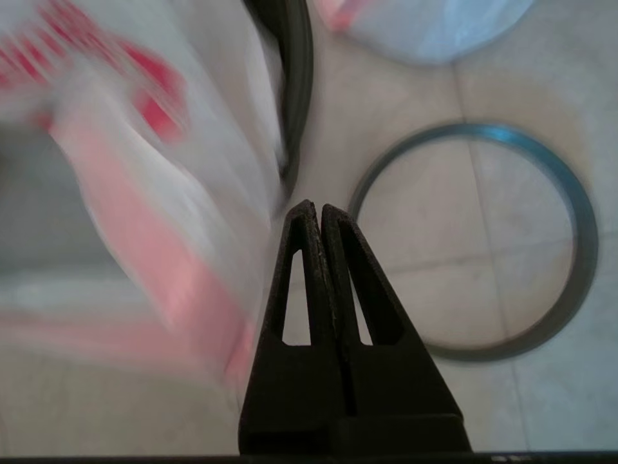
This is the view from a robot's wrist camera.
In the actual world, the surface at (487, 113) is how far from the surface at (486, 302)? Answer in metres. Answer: roughly 0.201 metres
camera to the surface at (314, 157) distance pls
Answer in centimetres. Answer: Roughly 46.3 centimetres.
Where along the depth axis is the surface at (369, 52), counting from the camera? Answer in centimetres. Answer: That's 45.6 centimetres.
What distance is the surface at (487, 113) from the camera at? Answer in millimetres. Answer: Depth: 450 millimetres.
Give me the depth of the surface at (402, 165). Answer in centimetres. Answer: The depth is 45.6 centimetres.
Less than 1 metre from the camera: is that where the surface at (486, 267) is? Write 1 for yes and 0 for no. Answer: 1
